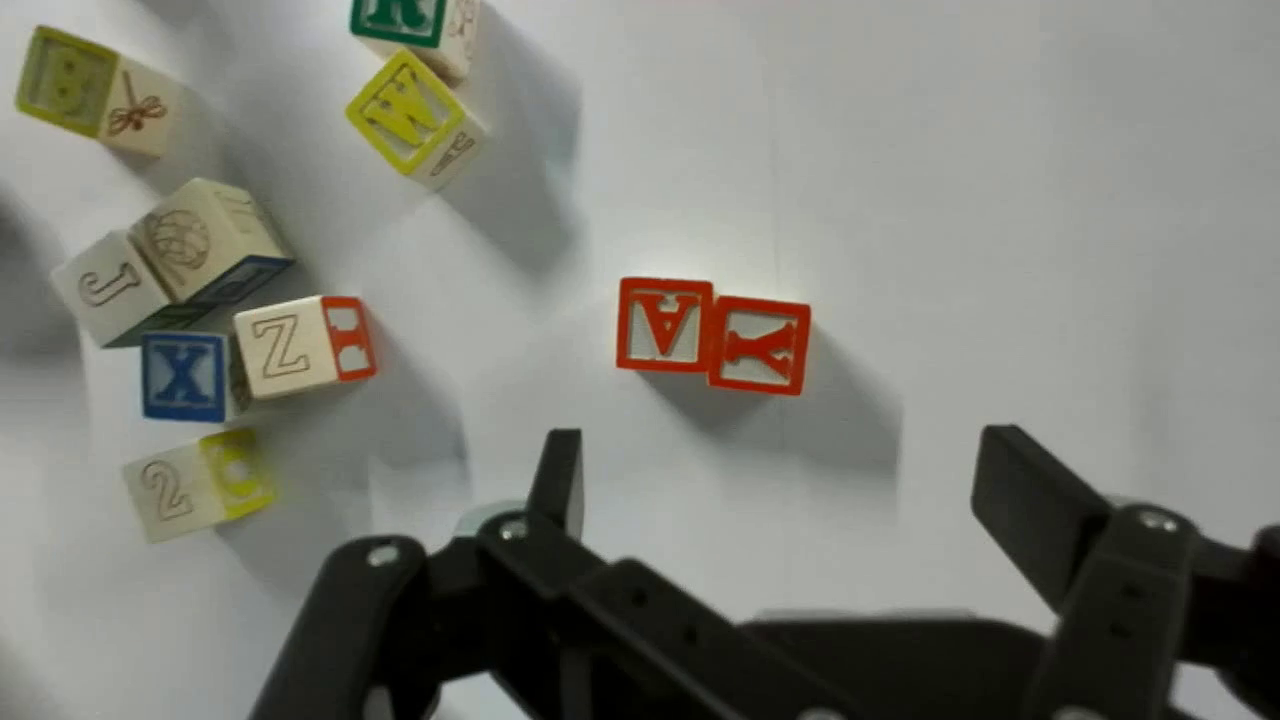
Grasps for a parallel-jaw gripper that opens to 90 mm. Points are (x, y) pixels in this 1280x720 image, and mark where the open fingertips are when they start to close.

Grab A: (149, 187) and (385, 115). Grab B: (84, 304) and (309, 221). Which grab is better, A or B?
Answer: B

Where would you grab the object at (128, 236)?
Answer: [[219, 175], [296, 418]]

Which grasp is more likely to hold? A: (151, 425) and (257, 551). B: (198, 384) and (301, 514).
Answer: A

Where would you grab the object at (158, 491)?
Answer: [[118, 451], [324, 505]]

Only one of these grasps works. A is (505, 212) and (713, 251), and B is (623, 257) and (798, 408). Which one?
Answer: B

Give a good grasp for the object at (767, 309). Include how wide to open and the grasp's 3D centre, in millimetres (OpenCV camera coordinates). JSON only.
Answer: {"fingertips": [[695, 407], [726, 256]], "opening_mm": 52, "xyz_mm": [23, -10, 250]}

